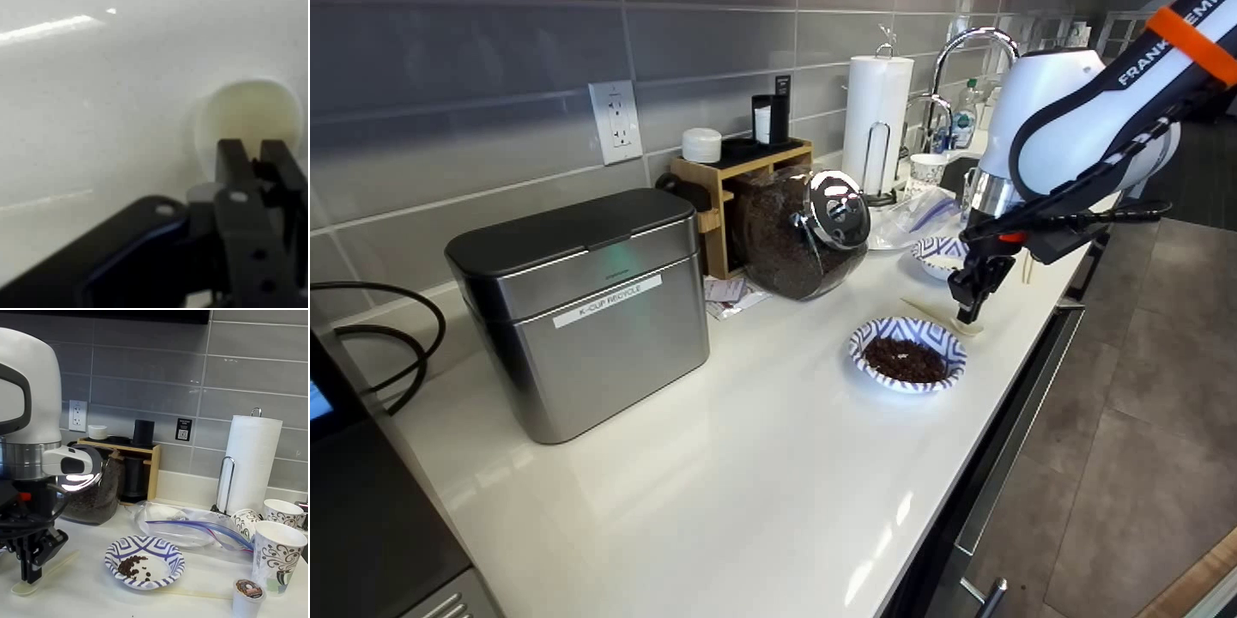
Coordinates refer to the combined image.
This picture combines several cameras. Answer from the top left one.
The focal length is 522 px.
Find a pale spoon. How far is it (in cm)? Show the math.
Position in the image: (254, 109)
Endpoints: (194, 138), (301, 110)
Apparent span = √((301 - 194)² + (138 - 110)²) = 111 px
True span ≈ 3.7 cm
Distance from the camera = focal length × true span / apparent span = 522 × 3.7 / 111 = 17.4 cm
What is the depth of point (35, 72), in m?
0.177
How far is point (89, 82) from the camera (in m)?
0.178
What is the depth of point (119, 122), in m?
0.184
